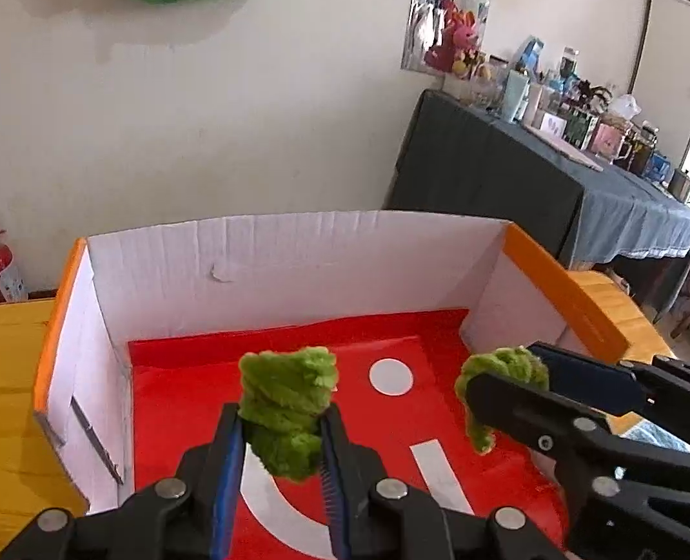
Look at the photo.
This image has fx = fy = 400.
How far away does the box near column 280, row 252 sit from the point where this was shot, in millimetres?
231 millimetres.
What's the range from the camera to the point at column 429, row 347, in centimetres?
30.4 centimetres.
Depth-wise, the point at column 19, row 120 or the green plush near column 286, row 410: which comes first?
The green plush near column 286, row 410.
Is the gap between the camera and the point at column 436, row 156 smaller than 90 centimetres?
No.
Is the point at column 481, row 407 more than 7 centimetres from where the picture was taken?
Yes.
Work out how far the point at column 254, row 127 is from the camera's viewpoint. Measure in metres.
1.075 metres.
